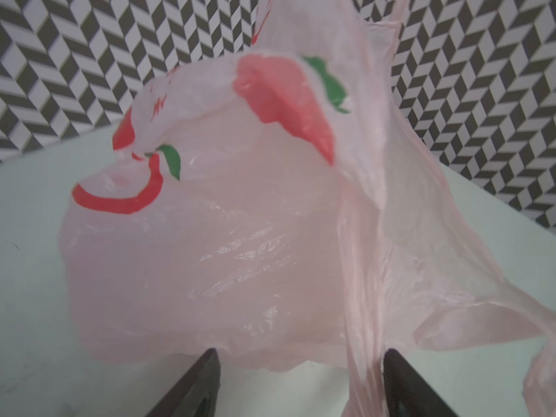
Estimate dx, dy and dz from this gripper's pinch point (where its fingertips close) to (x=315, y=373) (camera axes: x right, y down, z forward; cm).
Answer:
(2.9, 9.1, 12.3)

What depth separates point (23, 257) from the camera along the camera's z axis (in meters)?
0.272

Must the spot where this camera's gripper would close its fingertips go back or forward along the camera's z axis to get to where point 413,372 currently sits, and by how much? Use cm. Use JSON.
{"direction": "back", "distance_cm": 1.7}

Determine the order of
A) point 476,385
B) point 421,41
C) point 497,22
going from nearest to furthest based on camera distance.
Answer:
point 476,385 → point 497,22 → point 421,41

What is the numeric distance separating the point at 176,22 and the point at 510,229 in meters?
0.626

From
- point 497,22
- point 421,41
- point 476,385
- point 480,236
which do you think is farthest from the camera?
point 421,41

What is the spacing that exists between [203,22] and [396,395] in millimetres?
562

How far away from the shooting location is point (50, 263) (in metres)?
0.268

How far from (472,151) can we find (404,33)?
0.246m

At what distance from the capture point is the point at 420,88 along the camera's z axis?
1.524ft

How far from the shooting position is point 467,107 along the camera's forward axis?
0.423 m

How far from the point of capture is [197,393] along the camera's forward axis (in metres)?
0.074

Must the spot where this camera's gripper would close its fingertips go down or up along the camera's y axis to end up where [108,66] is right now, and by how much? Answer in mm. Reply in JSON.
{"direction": "up", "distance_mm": 261}

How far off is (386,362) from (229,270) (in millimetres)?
196

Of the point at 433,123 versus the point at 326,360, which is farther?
the point at 433,123

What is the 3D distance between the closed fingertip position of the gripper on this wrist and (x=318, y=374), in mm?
156

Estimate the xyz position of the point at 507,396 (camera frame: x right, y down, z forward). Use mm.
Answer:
(234, 179, 204)

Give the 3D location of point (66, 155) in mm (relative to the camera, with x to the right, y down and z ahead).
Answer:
(-299, -68, 366)

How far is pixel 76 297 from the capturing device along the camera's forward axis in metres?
0.246

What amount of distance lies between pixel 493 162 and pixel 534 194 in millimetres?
86

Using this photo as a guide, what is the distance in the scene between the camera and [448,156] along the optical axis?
47.3cm

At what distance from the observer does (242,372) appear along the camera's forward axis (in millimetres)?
212

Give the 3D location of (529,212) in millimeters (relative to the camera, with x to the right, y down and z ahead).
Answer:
(477, 4, 405)

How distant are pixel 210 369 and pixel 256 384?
0.509 ft

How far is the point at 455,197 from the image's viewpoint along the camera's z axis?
36.6 cm

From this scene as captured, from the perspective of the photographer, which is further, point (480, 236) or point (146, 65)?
point (146, 65)

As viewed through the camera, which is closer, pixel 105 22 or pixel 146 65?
pixel 105 22
